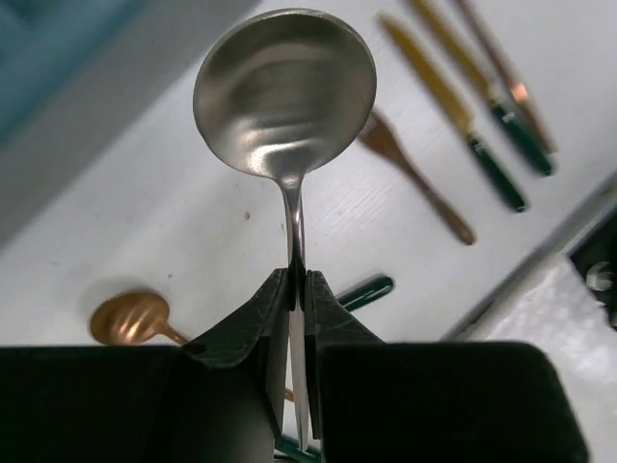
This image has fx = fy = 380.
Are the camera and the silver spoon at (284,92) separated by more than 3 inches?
Yes
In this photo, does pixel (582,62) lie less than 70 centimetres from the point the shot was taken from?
Yes
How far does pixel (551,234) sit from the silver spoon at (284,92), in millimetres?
327 millimetres
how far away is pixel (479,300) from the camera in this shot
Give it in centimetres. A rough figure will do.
34 centimetres
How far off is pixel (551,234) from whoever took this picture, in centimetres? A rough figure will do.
34 centimetres
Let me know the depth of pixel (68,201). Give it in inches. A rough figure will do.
9 inches
